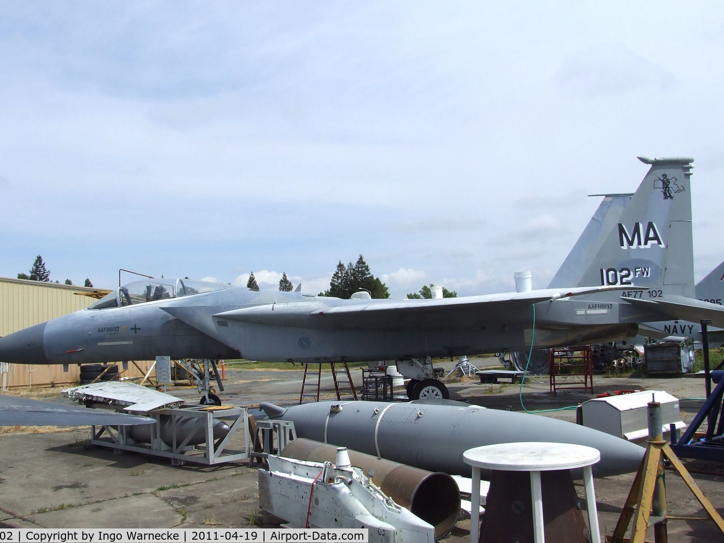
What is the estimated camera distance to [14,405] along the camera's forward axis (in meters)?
5.09

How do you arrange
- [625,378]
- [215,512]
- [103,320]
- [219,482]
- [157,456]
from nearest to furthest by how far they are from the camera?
1. [215,512]
2. [219,482]
3. [157,456]
4. [103,320]
5. [625,378]

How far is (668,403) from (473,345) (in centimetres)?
519

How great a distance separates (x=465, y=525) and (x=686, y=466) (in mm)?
3675

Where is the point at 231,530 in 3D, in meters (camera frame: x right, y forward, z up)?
(-1.08, 4.76, -2.13)

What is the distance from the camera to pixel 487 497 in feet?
13.3

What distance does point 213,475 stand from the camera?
7463 mm

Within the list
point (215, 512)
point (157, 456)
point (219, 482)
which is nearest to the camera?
point (215, 512)

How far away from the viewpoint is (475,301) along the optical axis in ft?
36.8

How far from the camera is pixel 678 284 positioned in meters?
13.5

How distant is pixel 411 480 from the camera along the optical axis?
192 inches

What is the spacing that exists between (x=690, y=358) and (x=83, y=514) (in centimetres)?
2250

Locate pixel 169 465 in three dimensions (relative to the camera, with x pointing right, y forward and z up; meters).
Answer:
(-2.73, 8.18, -2.74)

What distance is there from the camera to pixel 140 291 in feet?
43.4

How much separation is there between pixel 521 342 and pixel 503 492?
8.91m

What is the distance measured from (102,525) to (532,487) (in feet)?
13.3

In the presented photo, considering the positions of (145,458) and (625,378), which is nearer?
(145,458)

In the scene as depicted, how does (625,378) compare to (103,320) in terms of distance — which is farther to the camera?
(625,378)

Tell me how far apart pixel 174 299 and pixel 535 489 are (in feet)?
34.8

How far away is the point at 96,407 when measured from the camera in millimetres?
9902

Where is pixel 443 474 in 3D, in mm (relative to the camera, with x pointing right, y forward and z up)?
(705, 5040, -1768)

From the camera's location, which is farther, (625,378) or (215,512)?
(625,378)

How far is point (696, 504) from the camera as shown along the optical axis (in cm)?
557
